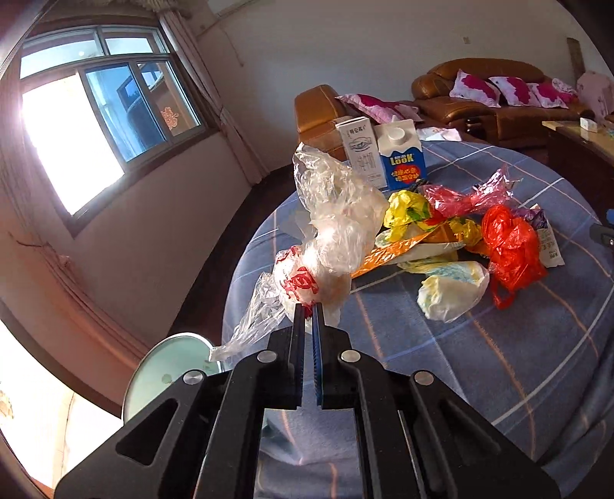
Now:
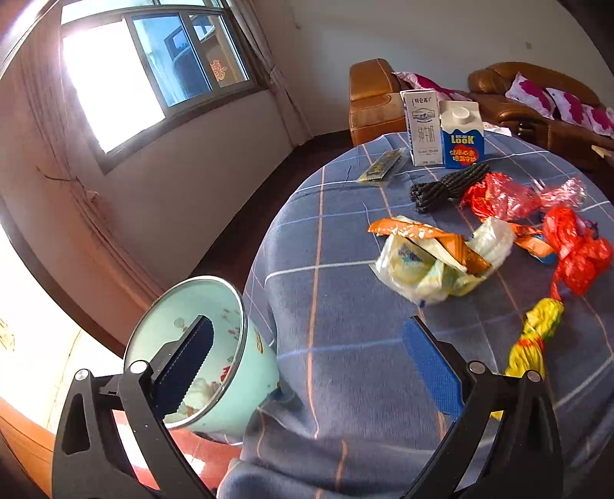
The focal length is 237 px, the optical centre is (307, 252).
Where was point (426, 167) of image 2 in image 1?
hidden
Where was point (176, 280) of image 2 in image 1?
[158, 337]
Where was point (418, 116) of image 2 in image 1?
[355, 146]
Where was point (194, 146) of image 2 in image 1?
[155, 200]
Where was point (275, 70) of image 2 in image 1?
[224, 110]
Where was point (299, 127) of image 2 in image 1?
[254, 165]
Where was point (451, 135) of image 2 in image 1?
[390, 158]
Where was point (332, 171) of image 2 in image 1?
[283, 214]
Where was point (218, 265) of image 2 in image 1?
[196, 315]
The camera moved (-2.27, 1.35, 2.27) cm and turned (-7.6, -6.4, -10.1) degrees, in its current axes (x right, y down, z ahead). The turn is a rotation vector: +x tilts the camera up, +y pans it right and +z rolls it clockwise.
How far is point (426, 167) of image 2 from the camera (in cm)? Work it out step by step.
Same point in image 1: hidden, so can't triangulate
Estimated depth ≈ 34.1 cm
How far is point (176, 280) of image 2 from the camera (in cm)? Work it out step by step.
Same point in image 1: (158, 337)
Lens distortion: too large to triangulate
Estimated depth ≈ 115.5 cm
